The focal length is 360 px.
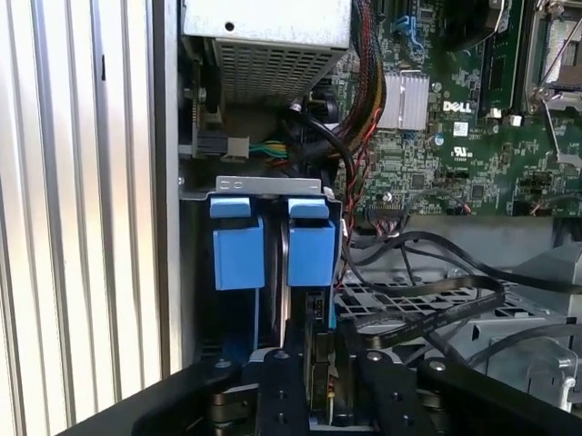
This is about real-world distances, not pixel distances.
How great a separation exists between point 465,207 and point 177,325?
0.254 meters

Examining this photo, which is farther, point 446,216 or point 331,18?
point 446,216

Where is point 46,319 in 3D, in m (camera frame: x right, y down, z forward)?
(-0.196, 0.078, 0.286)

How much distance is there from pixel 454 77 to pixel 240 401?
0.300 metres

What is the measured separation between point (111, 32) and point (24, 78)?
0.071m

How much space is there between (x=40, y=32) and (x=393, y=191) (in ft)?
0.961

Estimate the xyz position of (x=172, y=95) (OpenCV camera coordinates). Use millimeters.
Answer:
(-42, -45, 126)

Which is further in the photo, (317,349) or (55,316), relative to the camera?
(55,316)

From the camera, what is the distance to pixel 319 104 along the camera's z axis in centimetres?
26.8

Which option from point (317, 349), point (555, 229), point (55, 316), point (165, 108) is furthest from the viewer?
point (555, 229)

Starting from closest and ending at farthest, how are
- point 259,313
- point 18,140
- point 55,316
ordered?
point 259,313, point 18,140, point 55,316

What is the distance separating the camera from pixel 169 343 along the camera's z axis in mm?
142

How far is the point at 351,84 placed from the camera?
282 millimetres

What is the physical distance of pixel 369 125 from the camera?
228 mm

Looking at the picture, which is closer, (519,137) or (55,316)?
(55,316)

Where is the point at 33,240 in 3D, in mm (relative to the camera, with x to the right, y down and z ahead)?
(-199, 13, 276)

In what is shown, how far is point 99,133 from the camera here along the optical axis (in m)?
0.275

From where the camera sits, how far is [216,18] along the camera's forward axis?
0.420ft

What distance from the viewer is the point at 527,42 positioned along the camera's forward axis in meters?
0.296

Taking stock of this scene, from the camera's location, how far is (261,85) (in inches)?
7.94

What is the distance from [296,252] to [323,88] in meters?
0.166

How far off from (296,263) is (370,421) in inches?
3.20

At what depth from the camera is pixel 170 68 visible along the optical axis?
0.409 ft
